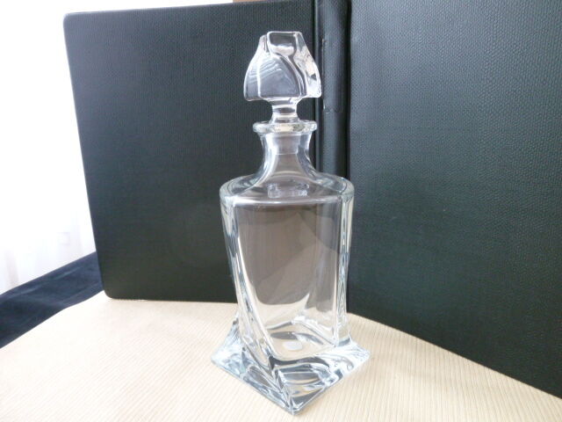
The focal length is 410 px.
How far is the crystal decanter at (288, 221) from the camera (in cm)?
36.3
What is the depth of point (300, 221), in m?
0.307
